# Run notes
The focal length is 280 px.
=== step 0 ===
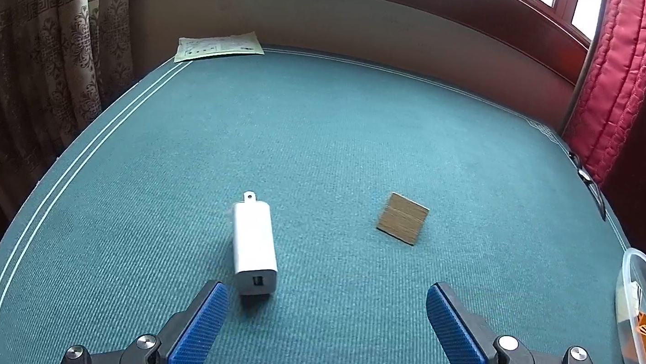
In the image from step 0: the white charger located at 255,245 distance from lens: 5.3 inches
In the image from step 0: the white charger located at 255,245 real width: 0.8 inches
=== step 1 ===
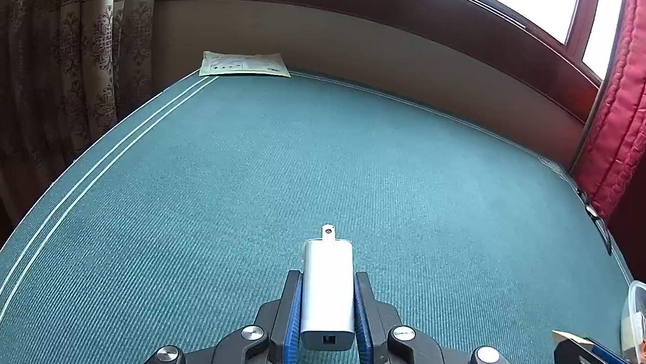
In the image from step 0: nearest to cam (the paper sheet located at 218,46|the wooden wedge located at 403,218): the wooden wedge
